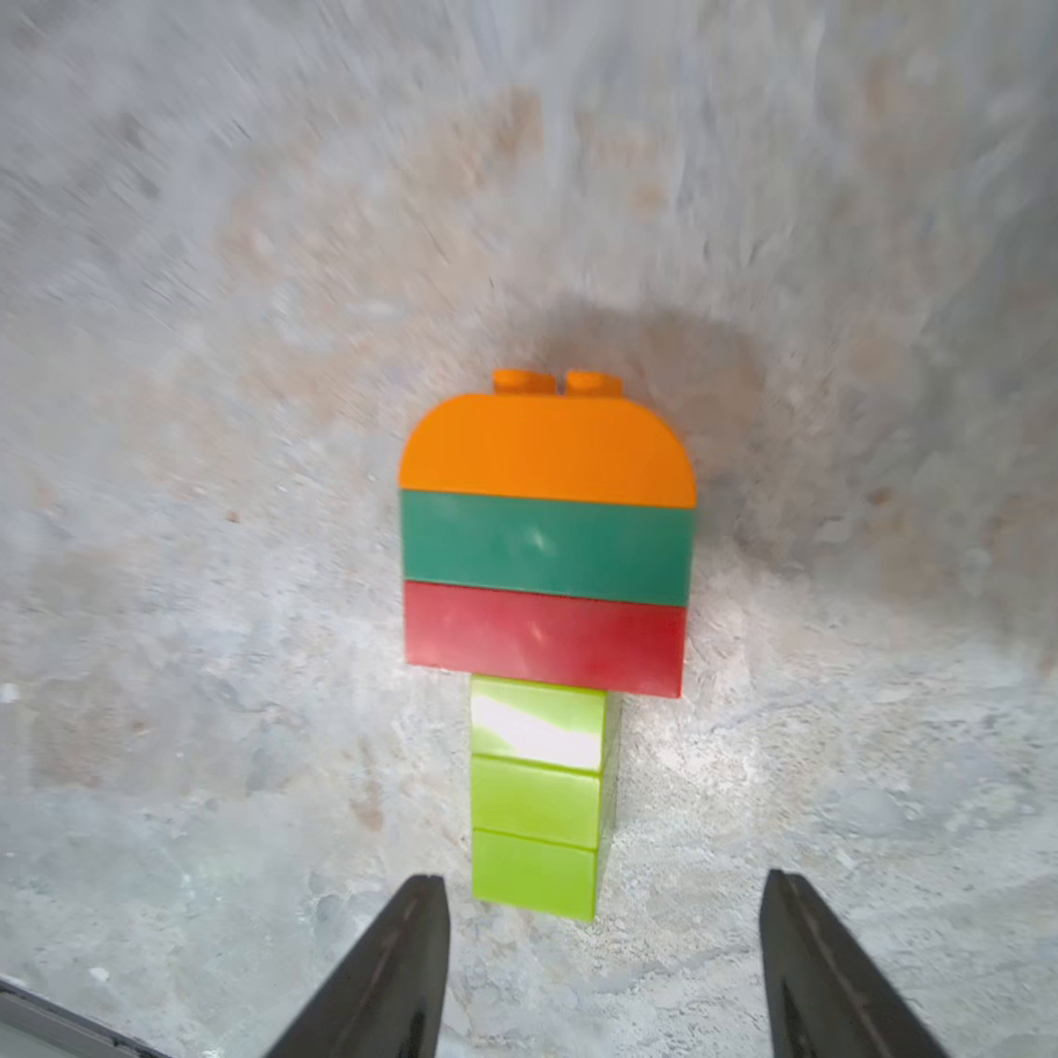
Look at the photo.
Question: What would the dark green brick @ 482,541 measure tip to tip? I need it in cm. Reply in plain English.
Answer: The longest visible dimension of the dark green brick @ 482,541 is 6.0 cm.

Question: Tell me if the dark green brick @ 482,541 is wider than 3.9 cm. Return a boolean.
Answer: False

